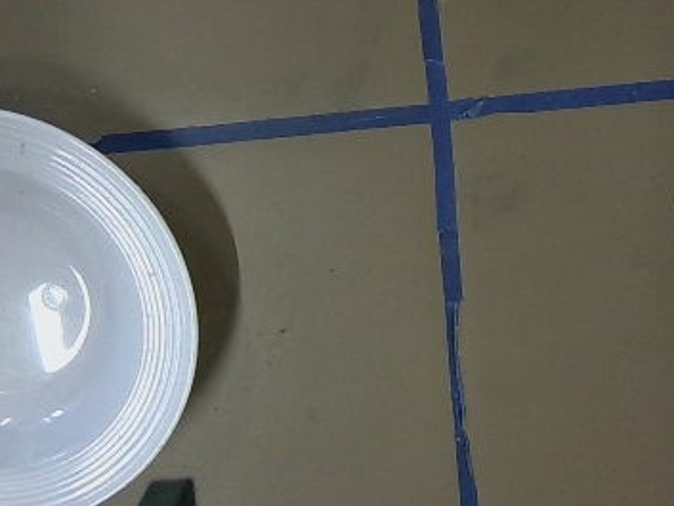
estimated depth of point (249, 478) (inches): 20.2
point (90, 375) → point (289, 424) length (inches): 4.3
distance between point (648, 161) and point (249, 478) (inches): 11.0
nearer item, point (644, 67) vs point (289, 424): point (644, 67)
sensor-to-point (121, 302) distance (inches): 18.6
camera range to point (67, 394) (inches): 19.5
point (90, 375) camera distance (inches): 19.3
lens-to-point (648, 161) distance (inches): 17.7
